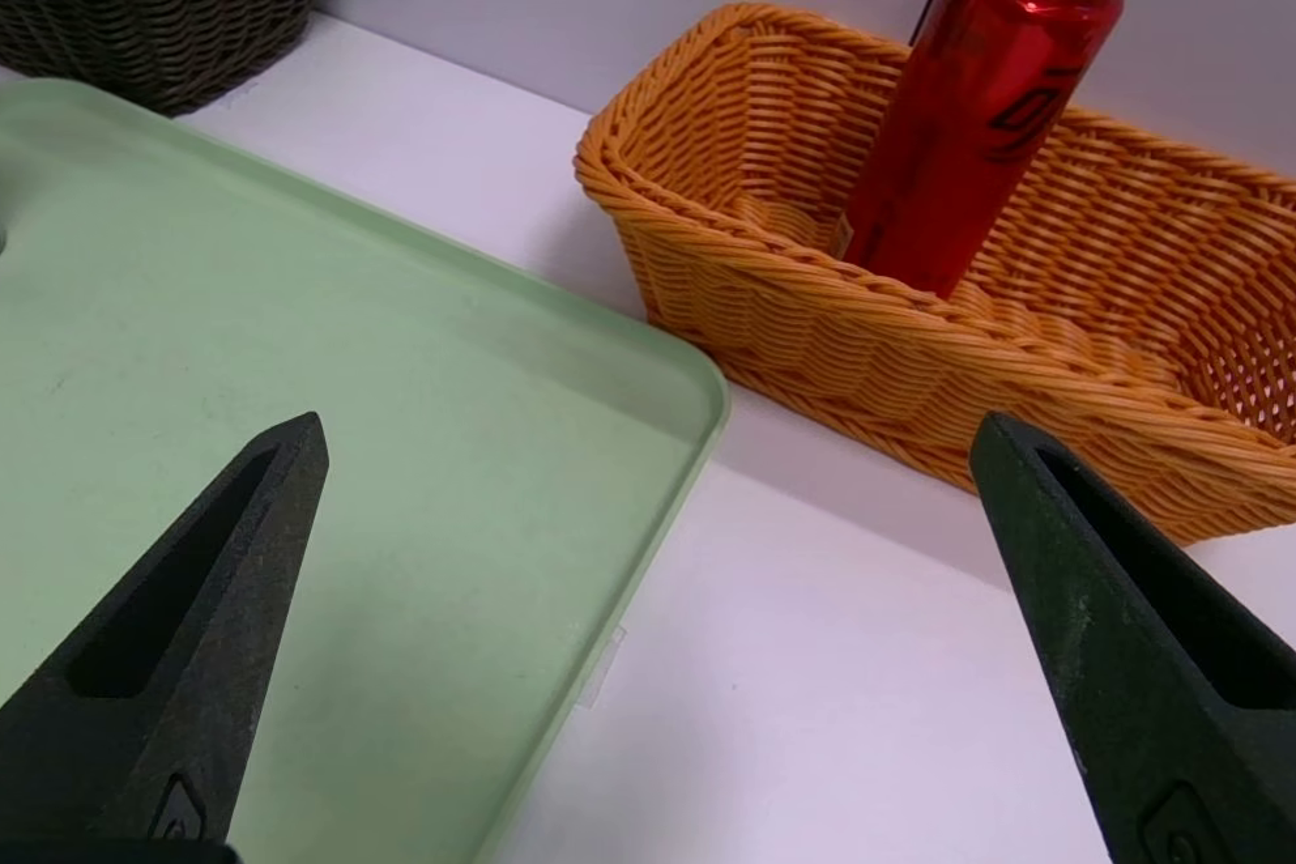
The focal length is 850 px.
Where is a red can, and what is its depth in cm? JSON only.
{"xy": [1004, 50], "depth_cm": 27.1}
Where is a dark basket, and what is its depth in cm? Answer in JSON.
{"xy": [162, 50], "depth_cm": 39.4}
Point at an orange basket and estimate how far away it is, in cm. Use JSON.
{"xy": [1167, 318], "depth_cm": 37.7}
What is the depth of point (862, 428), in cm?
33.4
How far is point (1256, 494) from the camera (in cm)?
25.2
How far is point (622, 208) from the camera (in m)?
0.280
